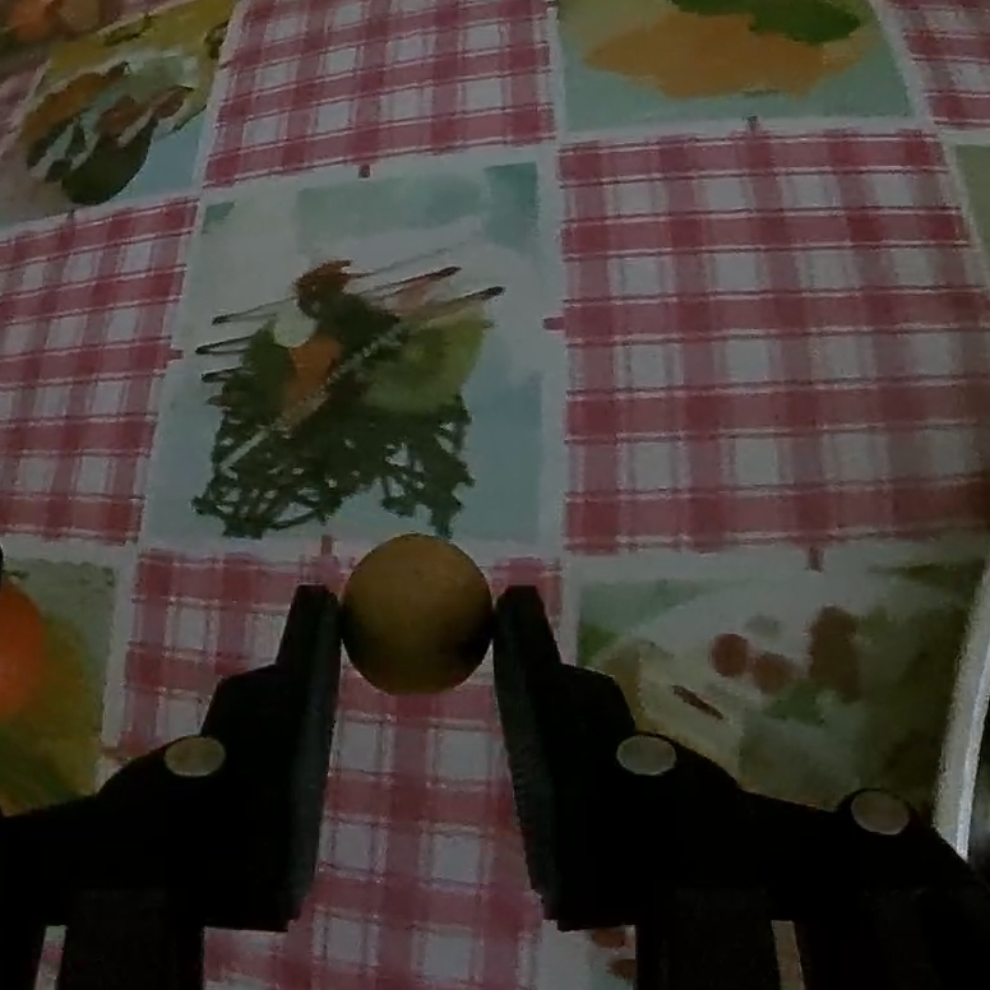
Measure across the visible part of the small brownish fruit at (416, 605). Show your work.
True span ≈ 2.5 cm
Opposite edges: (416, 535), (416, 693)
Apparent span = 693 - 535 = 158 px
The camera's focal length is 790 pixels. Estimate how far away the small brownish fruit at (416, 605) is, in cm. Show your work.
Depth = focal length · true span / apparent span = 790 · 2.5 / 158 = 12.5 cm
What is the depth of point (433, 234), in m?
0.231
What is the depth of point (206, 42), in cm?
29.7
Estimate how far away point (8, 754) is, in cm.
21.1
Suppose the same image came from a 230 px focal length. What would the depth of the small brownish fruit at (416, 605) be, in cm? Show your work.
Depth = focal length · true span / apparent span = 230 · 2.5 / 158 = 3.6 cm
